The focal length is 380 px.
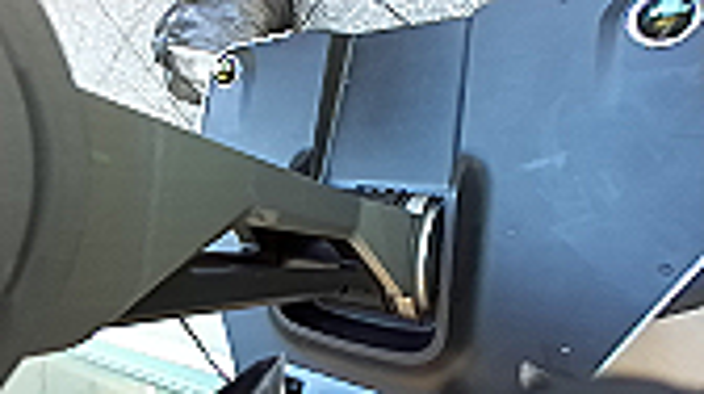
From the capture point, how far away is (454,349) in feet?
1.25

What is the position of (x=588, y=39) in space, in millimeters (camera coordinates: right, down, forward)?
(239, -160, 383)

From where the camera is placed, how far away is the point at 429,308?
0.36 metres

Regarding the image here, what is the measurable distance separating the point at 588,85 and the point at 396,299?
0.933 feet

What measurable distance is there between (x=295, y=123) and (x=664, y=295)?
0.45 m

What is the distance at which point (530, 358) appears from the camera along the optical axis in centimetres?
36.0

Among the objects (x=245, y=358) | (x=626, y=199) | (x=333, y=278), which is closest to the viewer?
(x=333, y=278)

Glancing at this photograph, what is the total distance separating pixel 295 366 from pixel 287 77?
0.40 m

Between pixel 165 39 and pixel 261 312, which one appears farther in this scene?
pixel 165 39

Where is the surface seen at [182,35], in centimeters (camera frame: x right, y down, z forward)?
(-44.8, -43.0, 100.6)

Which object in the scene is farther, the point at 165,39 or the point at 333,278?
the point at 165,39

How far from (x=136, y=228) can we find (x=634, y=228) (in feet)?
1.29

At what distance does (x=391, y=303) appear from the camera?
33.8cm

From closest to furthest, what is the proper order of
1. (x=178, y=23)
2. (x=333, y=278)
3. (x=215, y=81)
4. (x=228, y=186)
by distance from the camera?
(x=228, y=186) → (x=333, y=278) → (x=215, y=81) → (x=178, y=23)

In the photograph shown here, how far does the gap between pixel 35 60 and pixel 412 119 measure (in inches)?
16.48

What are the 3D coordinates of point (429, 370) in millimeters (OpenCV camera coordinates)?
(79, 176, 386)

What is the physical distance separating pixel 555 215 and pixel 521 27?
0.21m

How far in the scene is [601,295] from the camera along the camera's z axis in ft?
1.14

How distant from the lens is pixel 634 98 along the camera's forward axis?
358 millimetres

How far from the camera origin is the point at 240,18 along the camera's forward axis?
0.91 m

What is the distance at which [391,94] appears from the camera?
19.60 inches

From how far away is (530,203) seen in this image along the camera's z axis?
0.38 metres

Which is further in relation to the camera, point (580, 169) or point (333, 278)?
point (580, 169)
